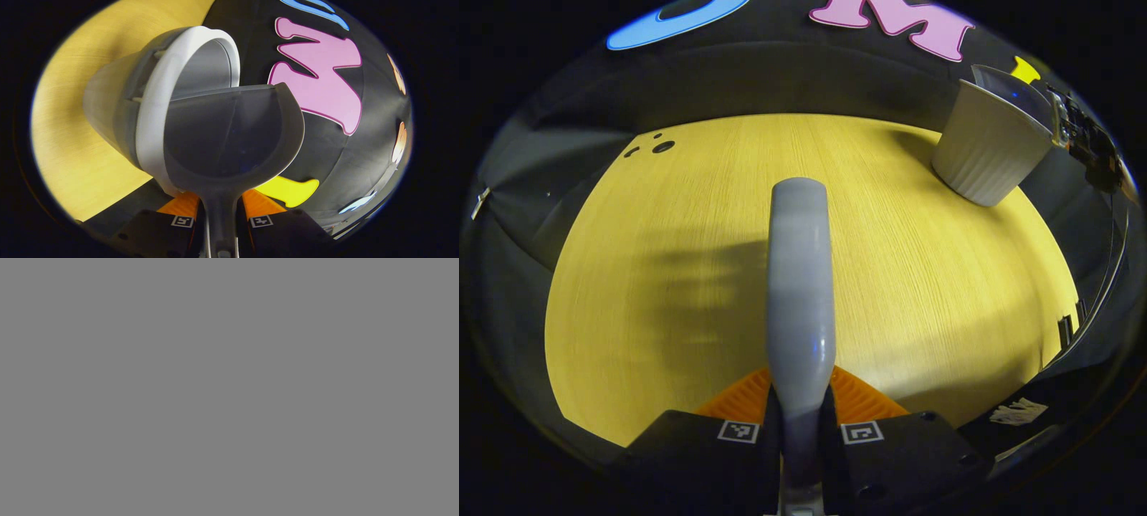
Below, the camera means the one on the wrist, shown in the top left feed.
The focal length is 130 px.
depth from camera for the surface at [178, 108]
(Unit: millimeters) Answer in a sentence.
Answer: The surface at [178, 108] lies at roughly 173 mm from the camera.
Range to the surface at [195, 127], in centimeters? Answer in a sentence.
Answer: The camera is separated from the surface at [195, 127] by 16.2 cm.
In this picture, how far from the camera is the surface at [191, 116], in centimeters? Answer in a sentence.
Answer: The camera is separated from the surface at [191, 116] by 16.7 cm.
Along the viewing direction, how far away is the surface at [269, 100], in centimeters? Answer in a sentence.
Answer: In camera coordinates, the surface at [269, 100] has a depth of 16.6 cm.
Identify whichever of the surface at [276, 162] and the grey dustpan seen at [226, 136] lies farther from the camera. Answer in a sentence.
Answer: Comparing the surface at [276, 162] with the grey dustpan seen at [226, 136], the object at greater depth is the grey dustpan seen at [226, 136].
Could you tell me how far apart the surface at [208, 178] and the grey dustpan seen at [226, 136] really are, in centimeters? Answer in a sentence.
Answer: In the real scene, the surface at [208, 178] and the grey dustpan seen at [226, 136] are separated by 6.0 cm, point to point.
